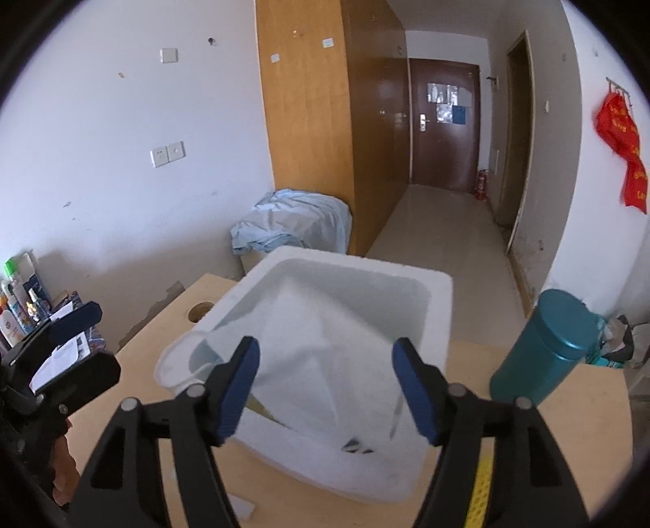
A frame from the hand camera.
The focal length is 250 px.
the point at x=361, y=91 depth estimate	4.0 feet.
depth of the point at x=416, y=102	9.1 feet.
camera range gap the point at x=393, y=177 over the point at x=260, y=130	3.2 feet.
